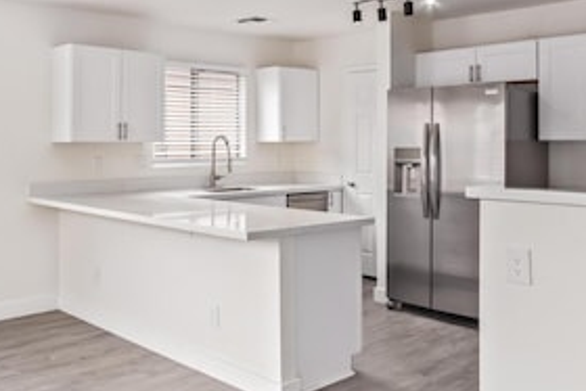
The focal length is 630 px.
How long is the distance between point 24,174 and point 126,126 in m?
0.90

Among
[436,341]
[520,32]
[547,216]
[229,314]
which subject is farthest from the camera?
[520,32]

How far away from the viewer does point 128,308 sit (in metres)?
4.37

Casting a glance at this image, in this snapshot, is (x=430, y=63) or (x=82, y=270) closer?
(x=82, y=270)

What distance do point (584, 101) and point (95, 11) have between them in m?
3.80

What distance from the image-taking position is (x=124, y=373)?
374 centimetres

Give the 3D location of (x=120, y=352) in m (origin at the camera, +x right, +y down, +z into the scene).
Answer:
(-1.14, 1.02, 4.09)

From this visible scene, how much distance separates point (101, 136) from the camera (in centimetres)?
481

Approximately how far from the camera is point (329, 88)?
22.5ft

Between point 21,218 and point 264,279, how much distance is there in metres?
2.33

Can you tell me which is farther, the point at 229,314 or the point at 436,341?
the point at 436,341

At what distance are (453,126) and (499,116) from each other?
13.7 inches

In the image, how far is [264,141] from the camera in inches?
264

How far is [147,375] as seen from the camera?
12.3ft

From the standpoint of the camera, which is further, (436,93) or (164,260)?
(436,93)

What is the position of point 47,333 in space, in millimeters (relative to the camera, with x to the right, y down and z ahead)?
(-1762, 985, 4380)

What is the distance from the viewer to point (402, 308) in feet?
18.3

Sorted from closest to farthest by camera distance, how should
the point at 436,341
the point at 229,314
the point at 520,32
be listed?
1. the point at 229,314
2. the point at 436,341
3. the point at 520,32

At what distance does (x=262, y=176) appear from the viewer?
22.5 feet

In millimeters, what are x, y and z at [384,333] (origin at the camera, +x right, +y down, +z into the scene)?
(599, 963, 4846)

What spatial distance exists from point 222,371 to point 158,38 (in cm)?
320

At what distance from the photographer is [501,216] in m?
2.64

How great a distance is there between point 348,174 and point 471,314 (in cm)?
212
